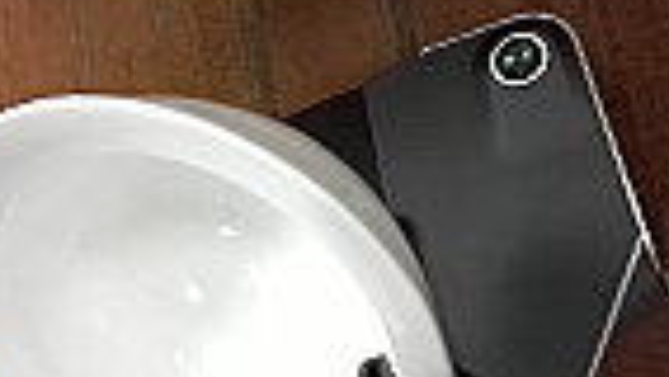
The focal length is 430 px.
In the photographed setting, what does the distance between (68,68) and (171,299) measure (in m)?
1.389

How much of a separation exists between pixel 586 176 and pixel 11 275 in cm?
41.3

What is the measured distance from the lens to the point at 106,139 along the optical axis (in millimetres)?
126

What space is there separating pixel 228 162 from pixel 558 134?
0.368 meters

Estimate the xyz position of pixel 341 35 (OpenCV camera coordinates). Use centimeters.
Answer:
(1.5, -30.2, 83.7)

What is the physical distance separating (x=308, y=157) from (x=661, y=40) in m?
0.693

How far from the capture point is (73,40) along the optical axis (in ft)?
4.177

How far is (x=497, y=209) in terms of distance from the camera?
0.414 meters

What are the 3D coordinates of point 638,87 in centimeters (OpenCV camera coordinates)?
(43.7, -14.6, 60.3)

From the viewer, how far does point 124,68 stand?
1.153 metres

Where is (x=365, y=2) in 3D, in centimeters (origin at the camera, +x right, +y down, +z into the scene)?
(5.9, -35.8, 81.5)

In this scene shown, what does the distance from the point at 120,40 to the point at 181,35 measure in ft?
0.778

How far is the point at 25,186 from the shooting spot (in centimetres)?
14.0

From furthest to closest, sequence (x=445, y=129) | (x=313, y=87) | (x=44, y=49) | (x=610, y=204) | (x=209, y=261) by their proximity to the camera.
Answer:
(x=44, y=49) → (x=313, y=87) → (x=445, y=129) → (x=610, y=204) → (x=209, y=261)

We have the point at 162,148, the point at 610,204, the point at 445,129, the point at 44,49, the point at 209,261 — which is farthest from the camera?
the point at 44,49

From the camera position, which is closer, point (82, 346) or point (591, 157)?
point (82, 346)

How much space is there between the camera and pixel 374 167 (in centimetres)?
50.1

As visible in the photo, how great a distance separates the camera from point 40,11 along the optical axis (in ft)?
4.477

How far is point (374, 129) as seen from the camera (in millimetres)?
496

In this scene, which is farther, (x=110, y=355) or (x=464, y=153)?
(x=464, y=153)

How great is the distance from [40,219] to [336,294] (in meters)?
0.105

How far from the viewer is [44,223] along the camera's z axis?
0.490 ft

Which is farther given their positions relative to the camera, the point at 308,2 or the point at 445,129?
the point at 308,2
